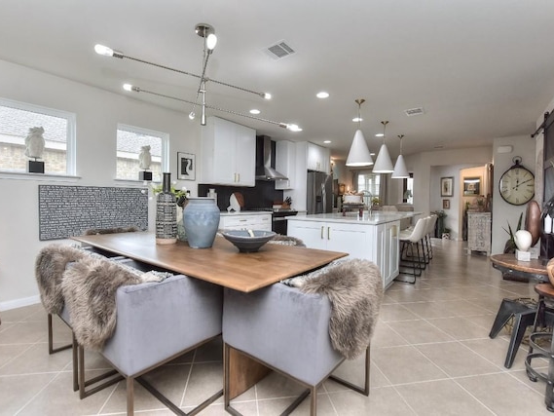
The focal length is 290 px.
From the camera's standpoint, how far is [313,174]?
6583 millimetres

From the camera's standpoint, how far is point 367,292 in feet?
4.23

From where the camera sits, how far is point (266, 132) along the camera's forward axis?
5665mm

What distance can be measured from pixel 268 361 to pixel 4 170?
3.27 m

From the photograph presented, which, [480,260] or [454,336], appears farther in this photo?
[480,260]

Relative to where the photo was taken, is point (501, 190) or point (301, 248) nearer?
point (301, 248)

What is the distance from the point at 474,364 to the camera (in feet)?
6.63

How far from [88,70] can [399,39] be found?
301 centimetres

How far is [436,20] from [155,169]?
374cm

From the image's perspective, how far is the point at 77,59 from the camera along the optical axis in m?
2.79

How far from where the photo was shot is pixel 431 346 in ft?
7.50

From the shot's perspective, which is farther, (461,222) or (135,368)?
(461,222)

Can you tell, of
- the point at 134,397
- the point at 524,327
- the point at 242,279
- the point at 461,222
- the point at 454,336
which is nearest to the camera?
the point at 242,279

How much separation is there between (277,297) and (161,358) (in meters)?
0.63

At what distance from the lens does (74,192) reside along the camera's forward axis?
11.0 feet

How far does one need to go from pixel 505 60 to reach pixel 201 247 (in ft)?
10.3

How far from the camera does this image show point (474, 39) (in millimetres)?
2256

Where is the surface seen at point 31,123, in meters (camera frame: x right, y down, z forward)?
(-2.61, -0.90, 3.14)

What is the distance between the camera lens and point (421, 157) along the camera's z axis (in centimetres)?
762

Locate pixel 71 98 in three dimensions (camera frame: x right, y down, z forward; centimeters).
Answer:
(-232, -123, 333)

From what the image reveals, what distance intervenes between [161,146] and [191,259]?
3.20 metres

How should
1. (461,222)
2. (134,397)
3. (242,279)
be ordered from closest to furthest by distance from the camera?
1. (242,279)
2. (134,397)
3. (461,222)

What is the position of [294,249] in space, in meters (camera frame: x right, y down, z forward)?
(0.12, 0.29, 2.01)
